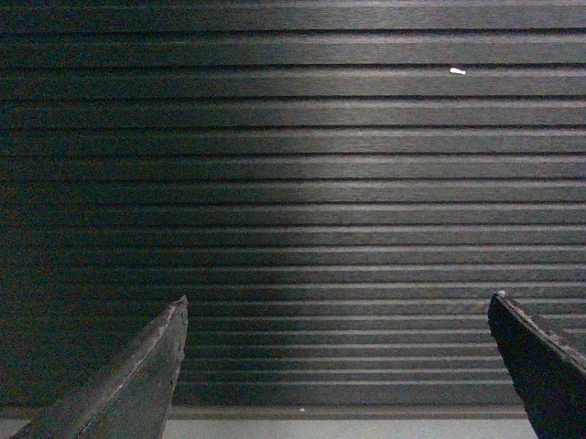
Compared with the surface at (17,156), is the surface at (244,414) farther from the camera? (Y/N)
Y.

Compared with the tiny white fleck at pixel (457,70), is the surface at (223,395) farther from the camera? (Y/N)
Y.

Compared with the surface at (178,345), is the surface at (371,404) farther from the camera? (Y/N)
Y.

Compared with the surface at (285,378), is the surface at (44,81) farther from the camera? (Y/N)
N.

Find the real distance, not the image one, between the surface at (285,378) and the tiny white fleck at pixel (457,70). In cm, please.
Looks like 36.0 cm.

